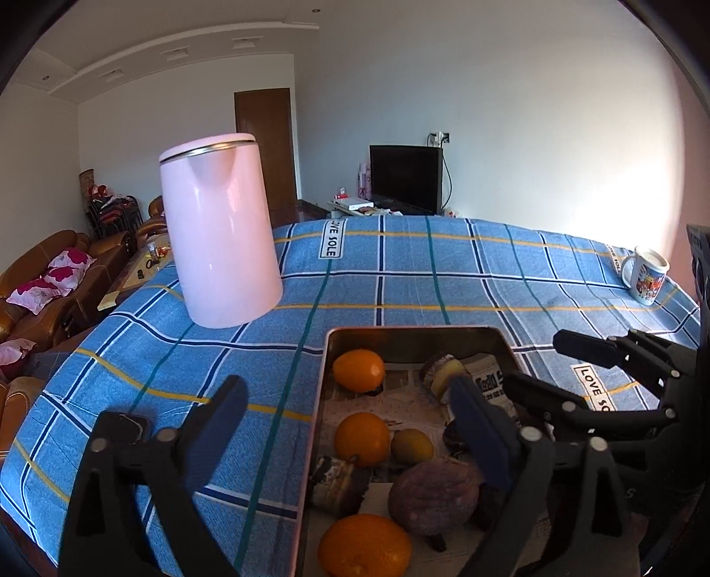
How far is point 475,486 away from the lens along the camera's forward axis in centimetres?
10.4

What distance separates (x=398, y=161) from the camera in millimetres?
1687

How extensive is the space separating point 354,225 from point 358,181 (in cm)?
216.5

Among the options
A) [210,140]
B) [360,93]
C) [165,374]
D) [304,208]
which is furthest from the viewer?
[304,208]

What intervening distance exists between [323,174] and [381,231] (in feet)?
10.61

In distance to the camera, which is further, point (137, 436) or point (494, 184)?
point (494, 184)

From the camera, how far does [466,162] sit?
1.38 meters

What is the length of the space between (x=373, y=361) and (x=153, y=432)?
0.20 meters

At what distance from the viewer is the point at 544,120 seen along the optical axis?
0.83 m

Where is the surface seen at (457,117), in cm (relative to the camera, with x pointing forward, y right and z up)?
(129.2, 68.2, 115.4)

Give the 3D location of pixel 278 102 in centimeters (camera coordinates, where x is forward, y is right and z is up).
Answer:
(325.4, -105.7, 310.8)

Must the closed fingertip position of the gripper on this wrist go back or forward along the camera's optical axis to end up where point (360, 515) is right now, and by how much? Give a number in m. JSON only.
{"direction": "back", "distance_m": 0.025}

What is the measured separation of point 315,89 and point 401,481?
386.8 cm

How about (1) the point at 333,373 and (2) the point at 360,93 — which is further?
(2) the point at 360,93

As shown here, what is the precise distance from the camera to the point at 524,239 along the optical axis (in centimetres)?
40.3

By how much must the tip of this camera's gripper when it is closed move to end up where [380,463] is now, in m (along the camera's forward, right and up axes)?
(0.030, 0.023, -0.073)

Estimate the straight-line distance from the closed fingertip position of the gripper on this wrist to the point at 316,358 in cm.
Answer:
12.7

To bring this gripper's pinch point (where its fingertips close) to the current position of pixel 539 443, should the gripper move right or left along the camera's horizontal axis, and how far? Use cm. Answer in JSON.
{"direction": "right", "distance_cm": 5.9}

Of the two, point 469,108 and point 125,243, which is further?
point 125,243

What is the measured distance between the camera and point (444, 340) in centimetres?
22.0

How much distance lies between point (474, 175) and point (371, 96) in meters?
1.32

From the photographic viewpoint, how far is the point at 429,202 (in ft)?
5.17

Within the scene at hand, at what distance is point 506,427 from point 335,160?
3264 mm

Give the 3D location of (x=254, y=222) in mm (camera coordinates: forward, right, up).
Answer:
(281, -103, 91)

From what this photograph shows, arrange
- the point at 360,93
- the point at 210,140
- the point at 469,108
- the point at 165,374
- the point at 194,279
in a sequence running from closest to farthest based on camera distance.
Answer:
the point at 210,140
the point at 165,374
the point at 194,279
the point at 469,108
the point at 360,93

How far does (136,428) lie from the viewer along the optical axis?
0.16m

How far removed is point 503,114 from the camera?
3.328 feet
